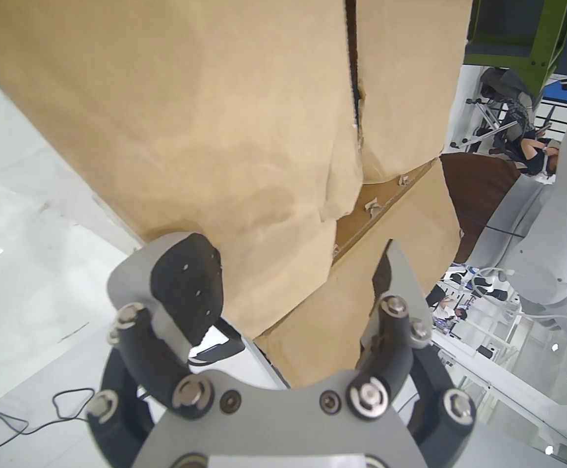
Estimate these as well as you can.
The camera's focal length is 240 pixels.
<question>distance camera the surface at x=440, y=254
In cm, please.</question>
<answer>27.8 centimetres</answer>
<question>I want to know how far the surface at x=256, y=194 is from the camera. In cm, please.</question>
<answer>12.1 centimetres</answer>
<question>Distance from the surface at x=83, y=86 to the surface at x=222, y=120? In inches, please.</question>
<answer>1.8 inches</answer>
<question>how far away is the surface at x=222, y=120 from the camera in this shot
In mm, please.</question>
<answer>93 millimetres</answer>
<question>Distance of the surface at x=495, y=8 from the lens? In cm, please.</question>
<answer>77.3 centimetres</answer>
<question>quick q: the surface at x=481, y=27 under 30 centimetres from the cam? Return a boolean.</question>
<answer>False</answer>
